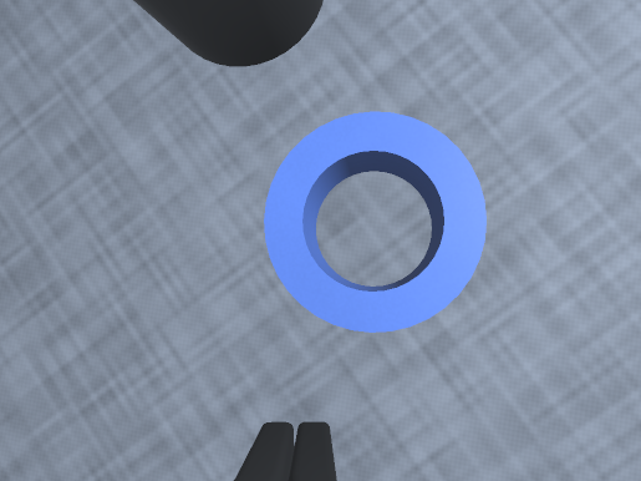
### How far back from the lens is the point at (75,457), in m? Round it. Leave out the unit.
0.11

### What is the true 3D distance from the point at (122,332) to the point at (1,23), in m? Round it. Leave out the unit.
0.10

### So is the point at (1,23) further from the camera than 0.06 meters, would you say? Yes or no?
yes

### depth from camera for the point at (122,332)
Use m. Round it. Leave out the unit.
0.11

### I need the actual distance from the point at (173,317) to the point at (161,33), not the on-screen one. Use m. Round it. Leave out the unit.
0.08

